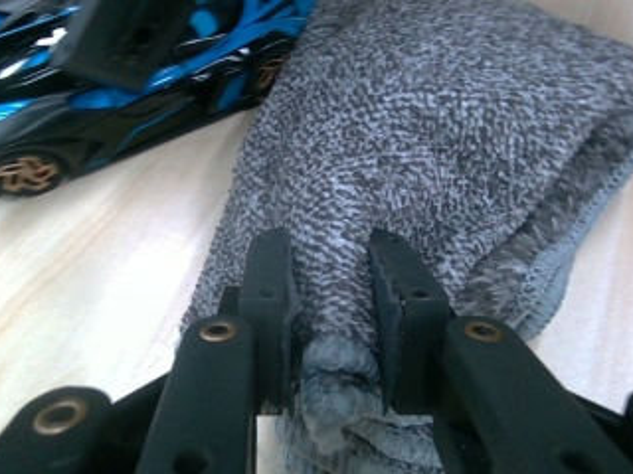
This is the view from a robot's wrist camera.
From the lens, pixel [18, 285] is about 12.8 cm away.
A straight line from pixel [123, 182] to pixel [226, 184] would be 3.6 cm long.
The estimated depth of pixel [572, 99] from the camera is 9.3 cm.
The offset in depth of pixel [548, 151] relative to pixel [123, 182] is -5.3 cm.
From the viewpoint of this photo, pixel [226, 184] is 14.8 cm away.
